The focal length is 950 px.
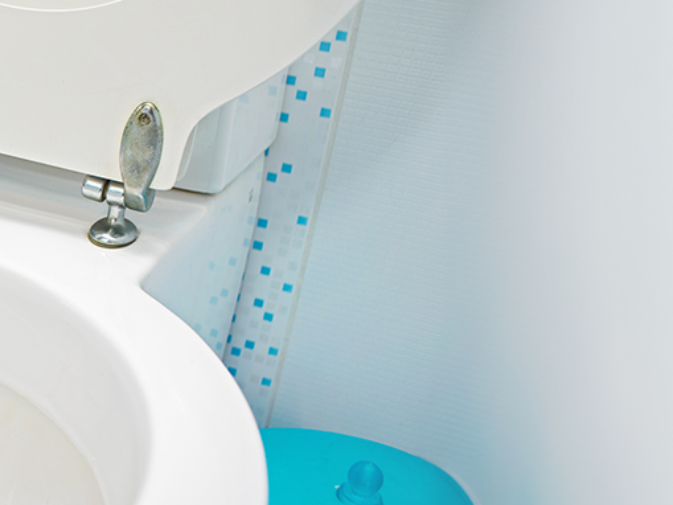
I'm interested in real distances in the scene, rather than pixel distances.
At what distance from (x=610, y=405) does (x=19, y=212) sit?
42cm

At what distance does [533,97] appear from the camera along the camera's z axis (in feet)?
2.60

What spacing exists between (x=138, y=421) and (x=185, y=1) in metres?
0.27

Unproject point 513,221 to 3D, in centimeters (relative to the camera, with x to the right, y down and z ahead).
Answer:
(15, -3, 83)

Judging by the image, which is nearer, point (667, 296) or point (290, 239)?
point (667, 296)

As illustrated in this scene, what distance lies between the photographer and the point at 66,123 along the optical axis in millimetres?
642

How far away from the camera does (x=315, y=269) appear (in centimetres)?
96

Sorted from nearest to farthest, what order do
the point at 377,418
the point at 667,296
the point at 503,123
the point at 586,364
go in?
1. the point at 667,296
2. the point at 586,364
3. the point at 503,123
4. the point at 377,418

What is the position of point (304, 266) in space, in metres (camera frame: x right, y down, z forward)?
(-0.03, 0.01, 0.96)

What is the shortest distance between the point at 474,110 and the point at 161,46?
0.33 m

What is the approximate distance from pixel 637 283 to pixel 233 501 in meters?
0.31

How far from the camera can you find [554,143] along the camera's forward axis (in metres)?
0.77

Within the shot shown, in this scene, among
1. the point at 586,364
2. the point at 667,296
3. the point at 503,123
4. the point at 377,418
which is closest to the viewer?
the point at 667,296

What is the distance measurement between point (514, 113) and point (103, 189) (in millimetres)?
352

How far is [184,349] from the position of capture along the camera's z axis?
529 mm

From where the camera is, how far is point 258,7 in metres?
0.59

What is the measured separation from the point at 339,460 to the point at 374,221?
241mm

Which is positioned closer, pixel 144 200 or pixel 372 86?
pixel 144 200

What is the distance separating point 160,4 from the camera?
0.59 meters

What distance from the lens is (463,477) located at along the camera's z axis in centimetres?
98

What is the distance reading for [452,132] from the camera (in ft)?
2.80

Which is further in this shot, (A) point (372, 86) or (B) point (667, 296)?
(A) point (372, 86)

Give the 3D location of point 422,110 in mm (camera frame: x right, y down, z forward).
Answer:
(72, -125, 852)
